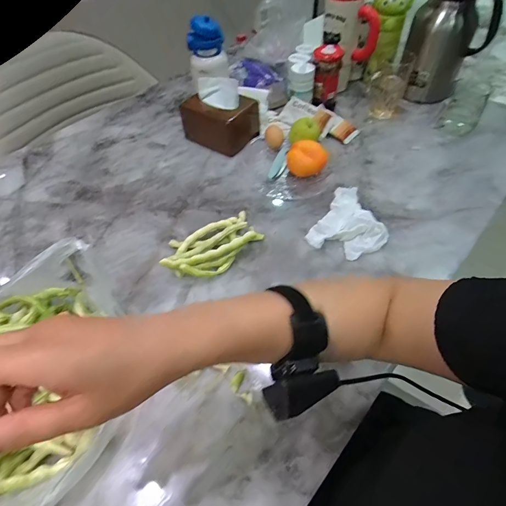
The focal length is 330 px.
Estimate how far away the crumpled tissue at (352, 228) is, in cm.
58.3
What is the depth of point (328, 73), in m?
0.712
